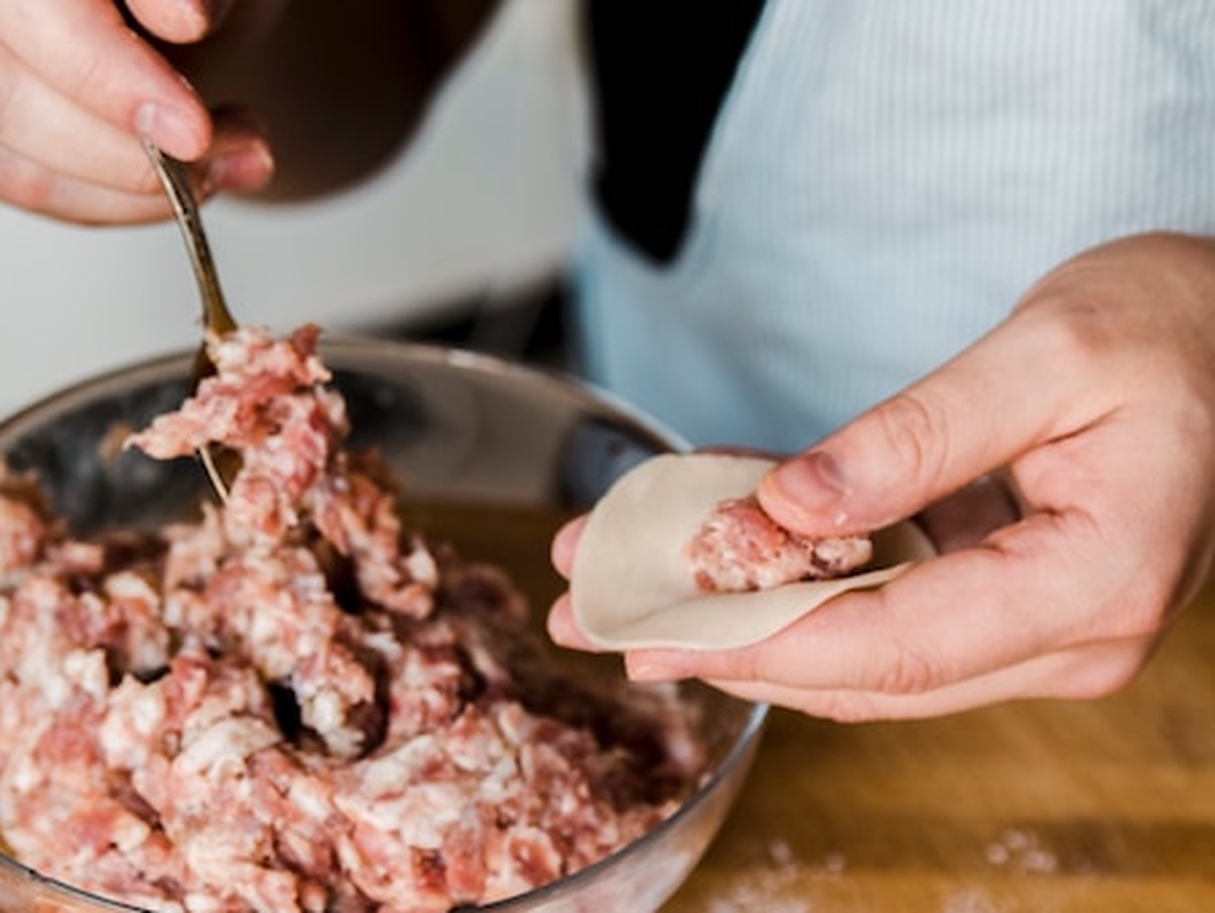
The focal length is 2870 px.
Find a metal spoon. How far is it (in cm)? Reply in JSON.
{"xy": [203, 276], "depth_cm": 65.6}
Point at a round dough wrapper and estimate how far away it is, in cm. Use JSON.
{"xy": [660, 576], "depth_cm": 65.7}
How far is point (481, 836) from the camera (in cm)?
63.5
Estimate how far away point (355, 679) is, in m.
0.66
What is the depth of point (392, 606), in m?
0.69
